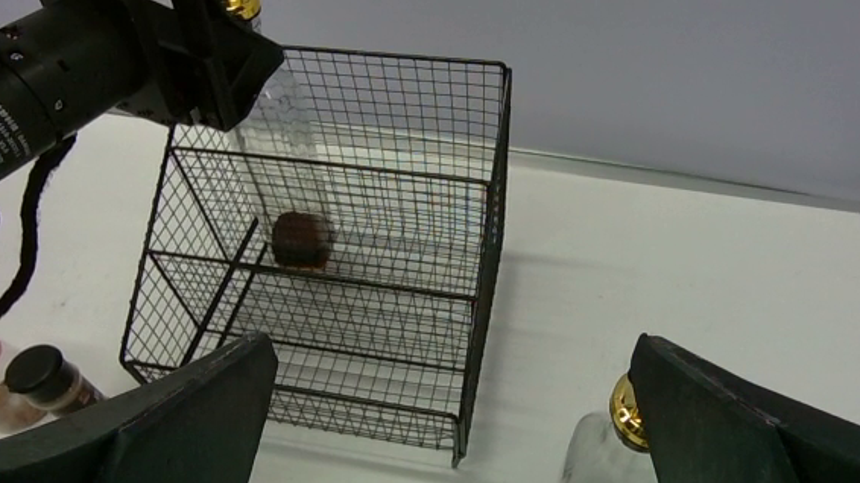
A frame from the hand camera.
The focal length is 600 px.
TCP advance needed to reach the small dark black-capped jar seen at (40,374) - 142 millimetres
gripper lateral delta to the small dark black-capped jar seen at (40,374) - Left: 306 millimetres
